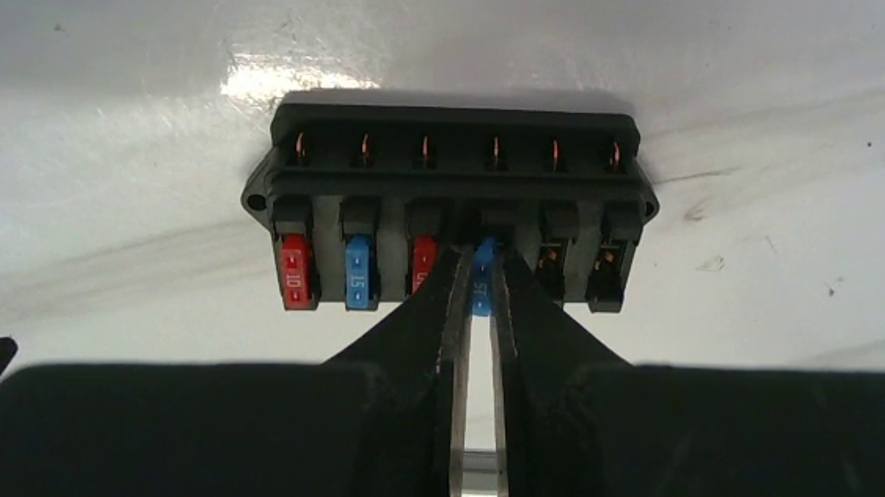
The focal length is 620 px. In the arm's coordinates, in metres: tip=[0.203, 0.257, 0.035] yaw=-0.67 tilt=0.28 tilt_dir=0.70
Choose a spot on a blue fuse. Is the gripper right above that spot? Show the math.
Blue fuse: at (360, 245)
Going straight down, the gripper lands at: (466, 183)
Gap right in the image ≈ -0.026 m
Gap up in the image ≈ 0.007 m (measured parallel to the ground, though from here the point appears below the landing spot)
Image right, in the arm's axes = (cos(yaw), sin(yaw)) = (cos(-0.67), sin(-0.67)) = (0.784, -0.621)
Image up, in the arm's axes = (-sin(yaw), cos(yaw)) = (0.621, 0.784)
Move = gap right · image right + gap up · image up = -0.026 · (0.784, -0.621) + 0.007 · (0.621, 0.784) = (-0.016, 0.022) m
Target = tip + move = (0.203, 0.257) + (-0.016, 0.022) = (0.187, 0.279) m
Distance to move = √((-0.016)² + 0.022²) = 0.027 m
Lined up (within 0.02 m)? 0.027 ≥ 0.02, so no
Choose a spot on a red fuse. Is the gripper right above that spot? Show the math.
Red fuse: at (294, 256)
Going straight down, the gripper lands at: (466, 183)
Gap right in the image ≈ -0.041 m
Gap up in the image ≈ 0.005 m (measured parallel to the ground, though from here the point appears below the landing spot)
Image right, in the arm's axes = (cos(yaw), sin(yaw)) = (cos(-0.67), sin(-0.67)) = (0.784, -0.621)
Image up, in the arm's axes = (-sin(yaw), cos(yaw)) = (0.621, 0.784)
Move = gap right · image right + gap up · image up = -0.041 · (0.784, -0.621) + 0.005 · (0.621, 0.784) = (-0.029, 0.029) m
Target = tip + move = (0.203, 0.257) + (-0.029, 0.029) = (0.174, 0.286) m
Distance to move = √((-0.029)² + 0.029²) = 0.041 m
Lined up (within 0.02 m)? 0.041 ≥ 0.02, so no
